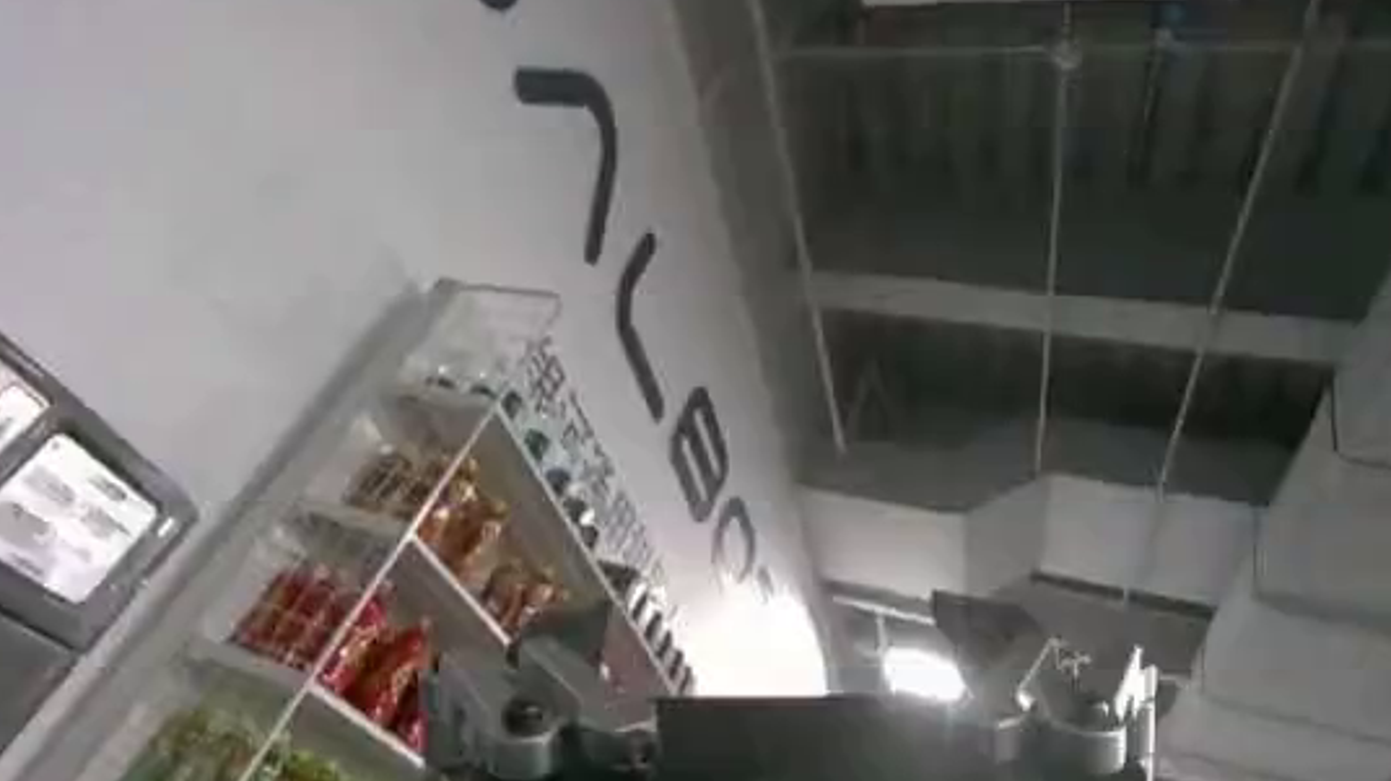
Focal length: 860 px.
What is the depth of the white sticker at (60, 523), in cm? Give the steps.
Real span ≈ 9.5 cm
Opposite edges: (11, 480), (111, 567)
Apparent span = √((111 - 11)² + (567 - 480)²) = 133 px
Depth = focal length × real span / apparent span = 860 × 9.5 / 133 = 61.4 cm
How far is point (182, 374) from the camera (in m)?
1.564
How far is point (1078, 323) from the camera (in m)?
3.852
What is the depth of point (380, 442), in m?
1.957
